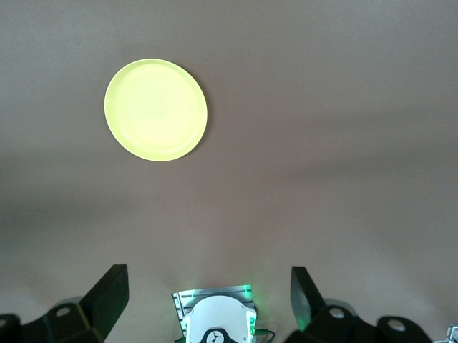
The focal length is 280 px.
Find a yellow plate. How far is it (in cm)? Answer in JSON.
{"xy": [154, 101], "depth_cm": 50.3}
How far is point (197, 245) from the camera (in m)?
0.63
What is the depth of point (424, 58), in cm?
48.8
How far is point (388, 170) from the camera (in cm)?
56.8
